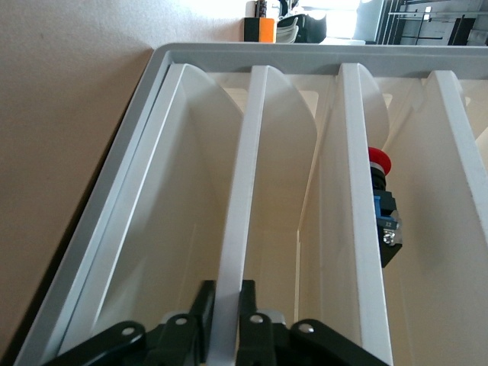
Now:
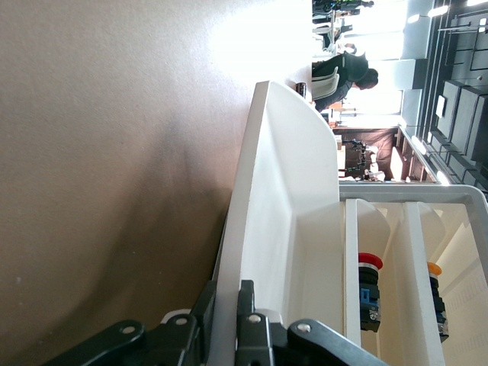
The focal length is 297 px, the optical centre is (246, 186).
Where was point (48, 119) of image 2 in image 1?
out of view
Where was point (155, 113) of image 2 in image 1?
out of view
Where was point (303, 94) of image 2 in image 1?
[263, 15]
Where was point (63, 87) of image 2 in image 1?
out of view
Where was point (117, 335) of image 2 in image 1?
on the gripper
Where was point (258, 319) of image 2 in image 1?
on the gripper
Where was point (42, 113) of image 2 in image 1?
out of view
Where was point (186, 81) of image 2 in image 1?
out of view
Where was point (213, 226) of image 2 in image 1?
[108, 78]
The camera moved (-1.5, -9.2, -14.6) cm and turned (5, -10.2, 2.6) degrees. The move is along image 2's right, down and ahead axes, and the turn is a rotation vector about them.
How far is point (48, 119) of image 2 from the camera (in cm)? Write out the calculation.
In image 1: out of view, so can't triangulate
Estimated depth ≈ 14.0 cm
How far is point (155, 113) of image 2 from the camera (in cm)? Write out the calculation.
In image 1: out of view, so can't triangulate
Estimated depth ≈ 22.2 cm
